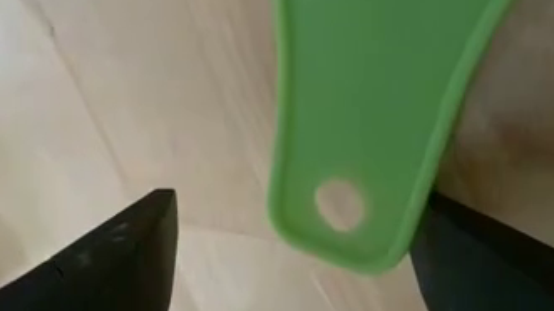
alignment offset from the tool axis to the green handle @ 382,30 ... right by 1.0 cm, then up by 3.9 cm
